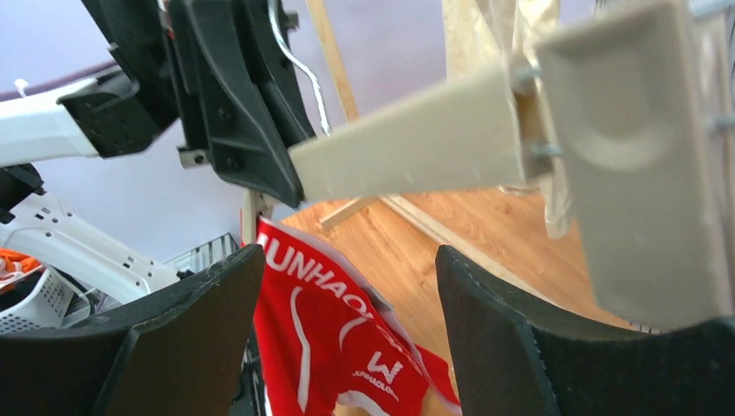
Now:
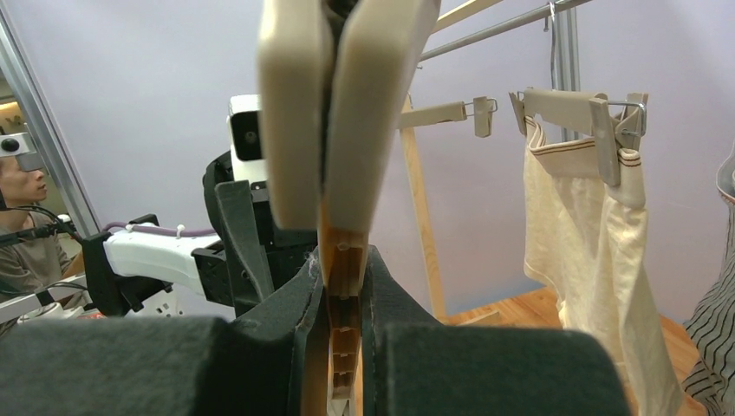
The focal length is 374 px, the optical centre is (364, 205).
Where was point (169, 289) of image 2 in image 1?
[41, 192]
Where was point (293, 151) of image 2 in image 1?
moved
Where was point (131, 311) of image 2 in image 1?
[2, 224]
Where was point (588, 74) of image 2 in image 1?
out of view
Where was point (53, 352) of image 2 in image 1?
on the gripper
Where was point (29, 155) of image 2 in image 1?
out of view
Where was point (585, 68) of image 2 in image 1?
out of view
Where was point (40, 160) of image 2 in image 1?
out of view
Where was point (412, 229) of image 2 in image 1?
[328, 86]
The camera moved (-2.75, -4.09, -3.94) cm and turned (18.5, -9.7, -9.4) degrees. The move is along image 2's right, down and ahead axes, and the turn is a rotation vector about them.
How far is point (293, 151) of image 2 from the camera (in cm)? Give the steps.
In image 1: it moved, so can't triangulate
Depth ≈ 6.9 cm
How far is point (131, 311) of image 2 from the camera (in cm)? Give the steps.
In image 1: (2, 224)
Lens distortion: small
Without the rotation = (2, 224) rotated by (-18.5, 9.7, 9.4) degrees = (89, 289)
Parallax in x = 89 - 131 = -42 px
Pixels from centre = 89 - 364 = -275 px
Depth = (focal length * move right - pixels from centre * move ahead) / parallax = (374 * (-2.75) - (-275) * (-3.94)) / (-42) = (-1028.5 - 1083.5) / (-42) = -2112 / (-42) = 50.3 cm
